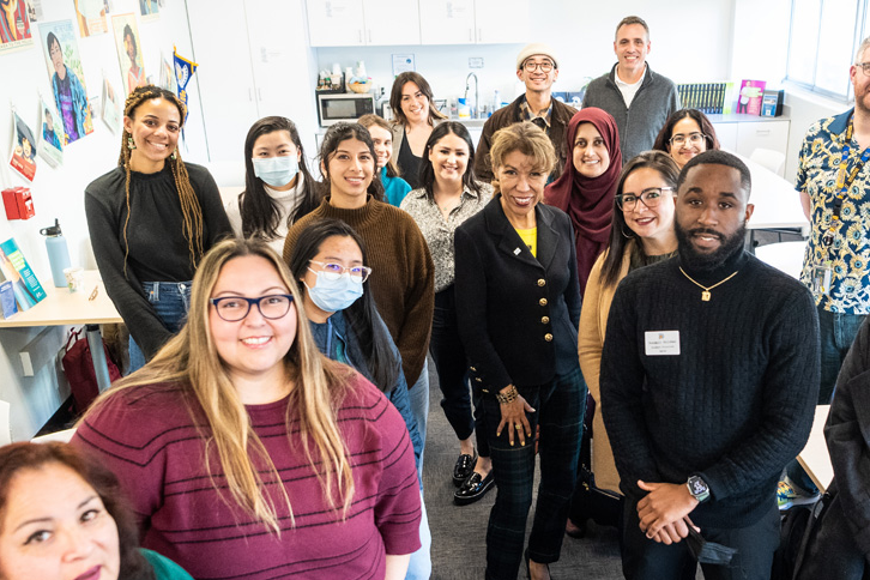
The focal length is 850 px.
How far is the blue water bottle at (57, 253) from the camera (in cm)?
400.8
